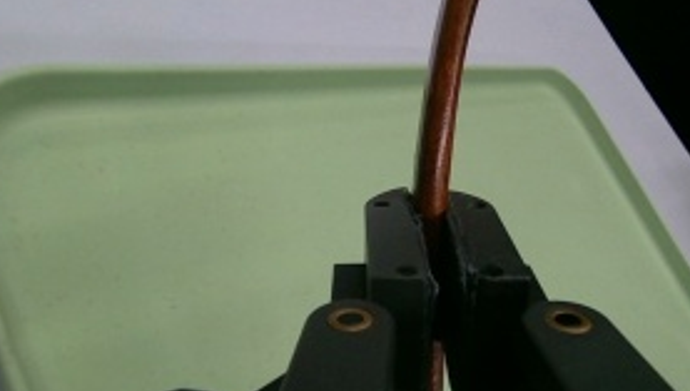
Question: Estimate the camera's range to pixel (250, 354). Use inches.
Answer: It's about 6.1 inches away.

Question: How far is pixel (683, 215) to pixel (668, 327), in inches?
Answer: Roughly 6.0 inches.

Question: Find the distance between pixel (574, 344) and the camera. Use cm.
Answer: About 6.6 centimeters.

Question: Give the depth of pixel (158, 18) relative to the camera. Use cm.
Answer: Its depth is about 19.9 centimeters.

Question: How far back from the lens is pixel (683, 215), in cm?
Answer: Looks like 42.9 centimeters.

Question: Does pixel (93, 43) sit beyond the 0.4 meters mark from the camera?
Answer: No.

